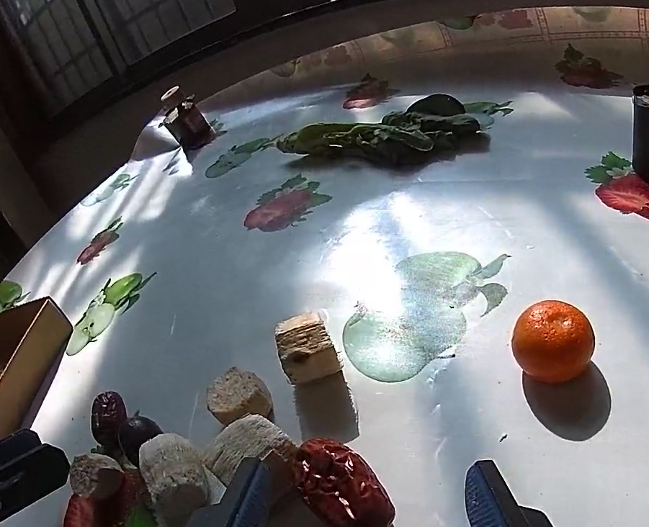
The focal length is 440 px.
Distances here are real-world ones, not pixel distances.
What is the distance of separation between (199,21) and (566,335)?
5.635 ft

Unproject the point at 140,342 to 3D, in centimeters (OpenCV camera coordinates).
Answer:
(-12.7, 4.9, 28.1)

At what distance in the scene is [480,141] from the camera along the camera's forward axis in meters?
0.34

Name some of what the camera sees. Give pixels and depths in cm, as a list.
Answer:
- loose mandarin (554, 338): 14.5 cm
- dark jar (189, 122): 64.3 cm

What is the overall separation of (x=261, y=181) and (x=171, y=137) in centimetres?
37.1

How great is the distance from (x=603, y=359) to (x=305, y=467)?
12.9 cm

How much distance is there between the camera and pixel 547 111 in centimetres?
36.0

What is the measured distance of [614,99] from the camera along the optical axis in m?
0.35

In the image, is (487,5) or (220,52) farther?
(220,52)

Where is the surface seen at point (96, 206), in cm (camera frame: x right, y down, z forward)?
(-34.0, -9.9, 59.8)

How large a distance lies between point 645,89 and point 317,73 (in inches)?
18.03

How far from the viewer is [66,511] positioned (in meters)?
0.19

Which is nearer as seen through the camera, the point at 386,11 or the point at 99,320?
the point at 99,320

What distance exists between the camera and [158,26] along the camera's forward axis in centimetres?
151.2

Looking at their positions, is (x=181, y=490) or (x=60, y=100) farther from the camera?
(x=60, y=100)

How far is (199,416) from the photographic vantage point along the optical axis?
20.9cm

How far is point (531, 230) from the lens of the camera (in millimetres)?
235

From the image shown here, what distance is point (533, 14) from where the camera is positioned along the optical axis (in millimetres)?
425
